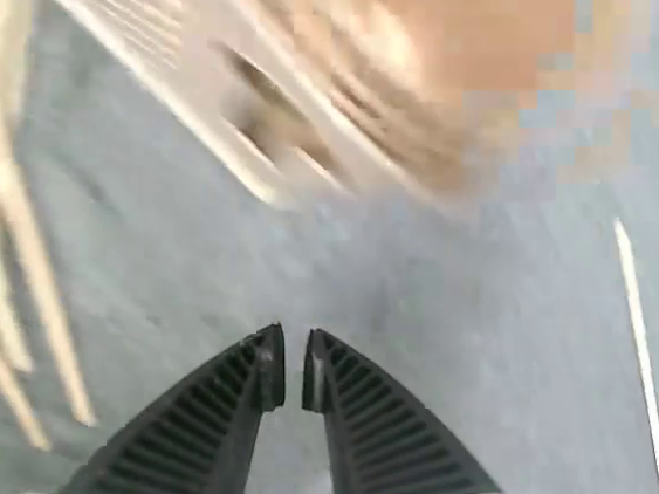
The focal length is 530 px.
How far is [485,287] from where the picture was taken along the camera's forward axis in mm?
333

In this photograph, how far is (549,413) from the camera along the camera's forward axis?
0.36m

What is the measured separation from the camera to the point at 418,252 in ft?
1.03

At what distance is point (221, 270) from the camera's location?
27.1 centimetres

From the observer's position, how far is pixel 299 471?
0.949 feet

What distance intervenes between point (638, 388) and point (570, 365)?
0.07m

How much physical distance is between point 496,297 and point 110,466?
0.954 ft

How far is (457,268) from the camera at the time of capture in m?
0.32

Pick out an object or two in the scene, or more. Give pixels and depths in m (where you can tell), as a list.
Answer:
- basket (162, 48)
- chopstick (640, 330): 0.388 m

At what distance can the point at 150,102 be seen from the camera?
25.6cm

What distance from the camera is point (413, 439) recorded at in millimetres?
93

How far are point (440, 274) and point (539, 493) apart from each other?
0.561 ft

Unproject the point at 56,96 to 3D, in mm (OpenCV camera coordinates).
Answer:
(-123, -68, 240)

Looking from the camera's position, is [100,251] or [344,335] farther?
[344,335]

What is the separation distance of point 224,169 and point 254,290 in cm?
6.5

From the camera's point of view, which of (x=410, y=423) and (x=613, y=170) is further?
(x=613, y=170)

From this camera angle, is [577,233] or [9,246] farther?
[577,233]

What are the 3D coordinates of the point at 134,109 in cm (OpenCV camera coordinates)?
(-9.3, -6.5, 25.3)
